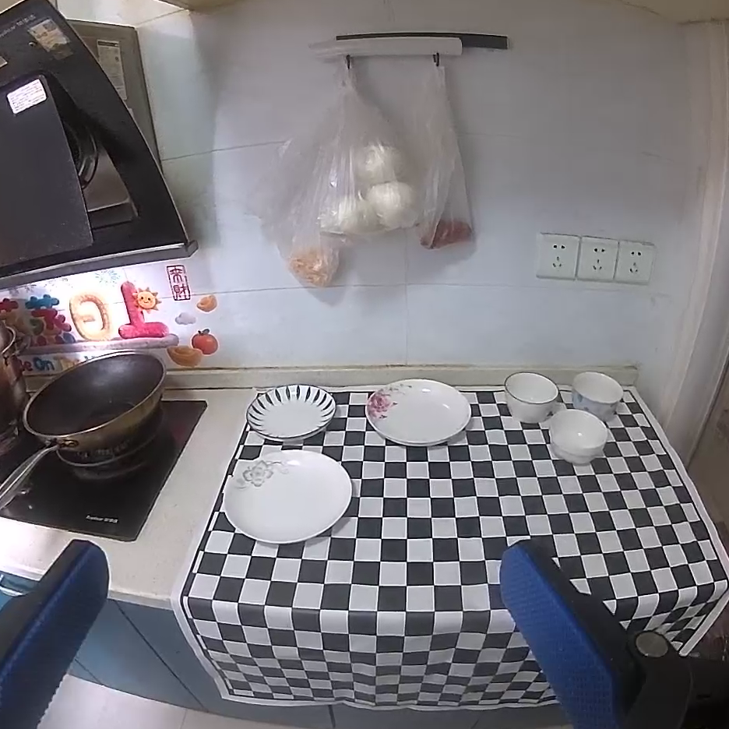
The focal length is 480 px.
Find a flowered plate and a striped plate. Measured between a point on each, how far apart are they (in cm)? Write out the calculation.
Flowered plate: pixel (418, 411), depth ≈ 94.9 cm
Striped plate: pixel (292, 413), depth ≈ 99.6 cm
Gap in the image plane ≈ 25.7 cm
Depth gap = 99.6 - 94.9 = 4.7 cm
Distance = √(gap in the image plane² + depth gap²) = √(25.7² + 4.7²) = 26.1 cm
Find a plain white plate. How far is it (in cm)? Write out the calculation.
Pixel: (288, 497)
Edges: (224, 495), (351, 498)
Size in pixels = √((351 - 224)² + (498 - 495)²) = 127 px
Real size ≈ 22.1 cm
Depth = focal length · real size / size in pixels = 480 · 22.1 / 127 = 83.5 cm
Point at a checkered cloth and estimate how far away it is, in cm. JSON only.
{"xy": [456, 544], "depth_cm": 67.0}
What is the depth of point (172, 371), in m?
1.124
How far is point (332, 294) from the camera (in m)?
0.949
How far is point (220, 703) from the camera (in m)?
1.004
